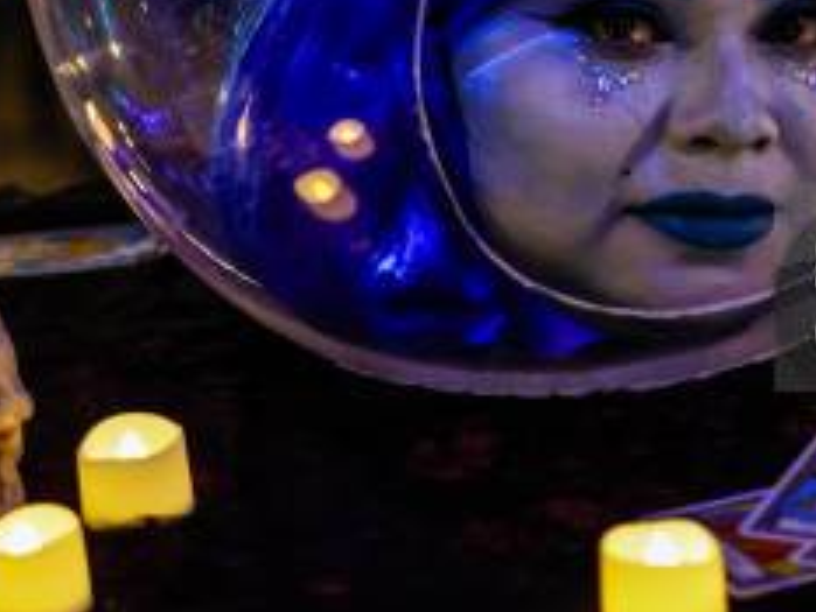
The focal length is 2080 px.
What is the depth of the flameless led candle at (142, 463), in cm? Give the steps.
Edges: (77, 471), (192, 472)
Real size ~ 11.9 cm
Size in pixels = sqrt((192 - 77)**2 + (472 - 471)**2) = 115 px
Depth = focal length * real size / size in pixels = 2080 * 11.9 / 115 = 215.2 cm
